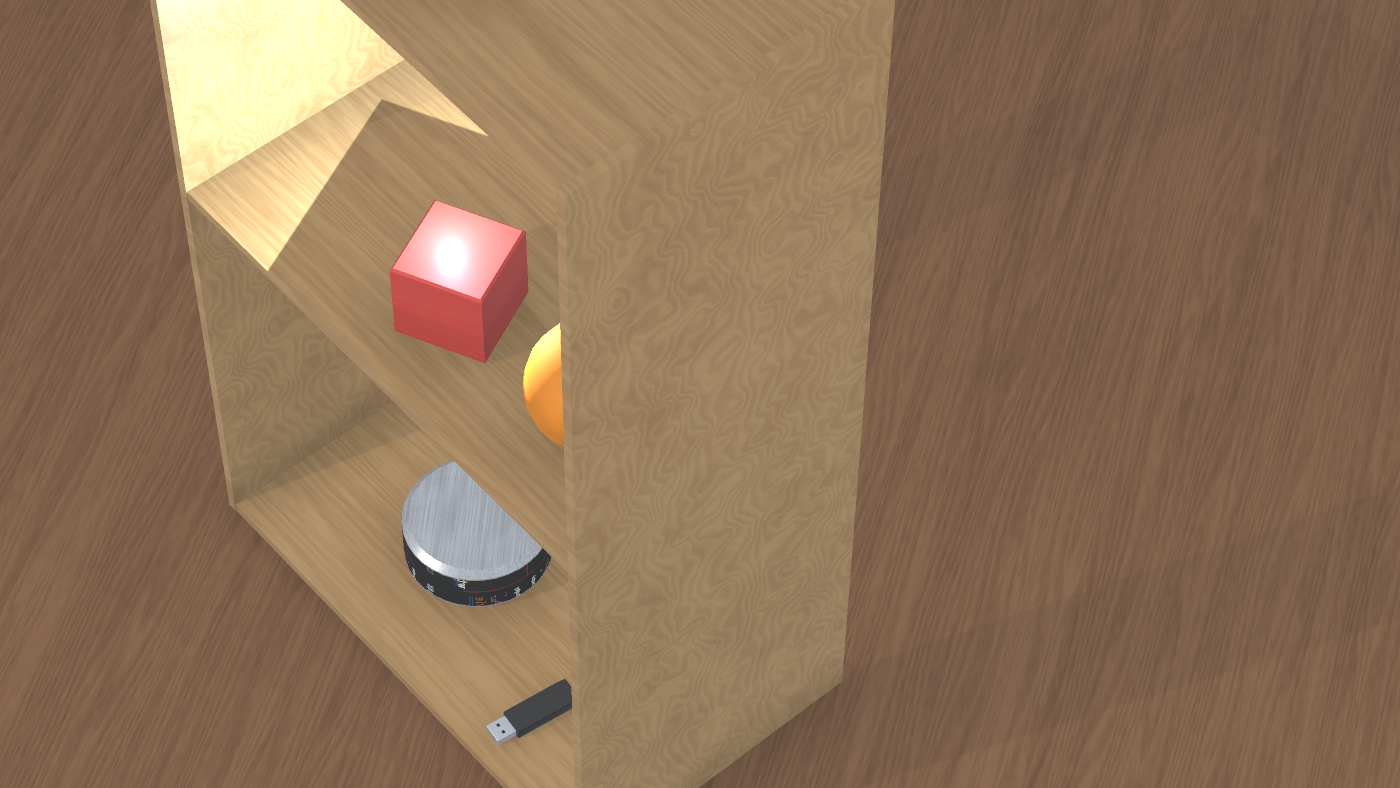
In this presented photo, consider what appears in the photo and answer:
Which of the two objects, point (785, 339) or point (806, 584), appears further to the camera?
point (806, 584)

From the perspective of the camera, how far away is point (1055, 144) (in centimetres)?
227.8

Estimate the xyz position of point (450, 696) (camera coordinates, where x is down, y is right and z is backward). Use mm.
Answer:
(167, -138, -2020)

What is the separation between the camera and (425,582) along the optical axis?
2052mm

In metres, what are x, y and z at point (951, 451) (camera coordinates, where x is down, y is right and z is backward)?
(0.034, 0.147, -2.133)

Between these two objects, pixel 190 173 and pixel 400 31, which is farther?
pixel 190 173

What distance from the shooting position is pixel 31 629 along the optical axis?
2.05 m

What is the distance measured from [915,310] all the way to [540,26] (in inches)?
26.13

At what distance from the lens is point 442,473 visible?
81.46 inches

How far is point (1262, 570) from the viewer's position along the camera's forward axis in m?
2.08

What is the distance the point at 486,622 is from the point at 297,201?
301 mm

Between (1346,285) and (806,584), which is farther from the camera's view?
(1346,285)

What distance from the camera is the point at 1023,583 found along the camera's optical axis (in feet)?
6.82

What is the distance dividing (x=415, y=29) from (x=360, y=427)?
593 mm

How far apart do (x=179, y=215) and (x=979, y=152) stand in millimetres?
496

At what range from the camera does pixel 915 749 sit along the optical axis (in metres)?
2.01

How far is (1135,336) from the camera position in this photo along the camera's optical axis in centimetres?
218.7
